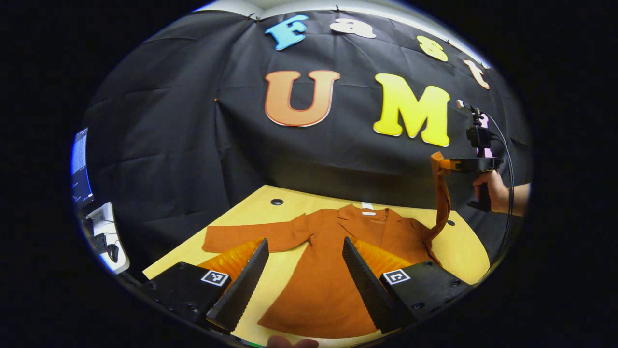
Which one is less deep in the scene, the worktop seen at column 226, row 222 or the point at column 369, row 152? Answer: the worktop seen at column 226, row 222
Give the depth of the orange garment seen at column 333, row 271 relative to the camera. Answer: 30.2 cm
what depth is the point at column 322, row 162 at Answer: 61.0 cm
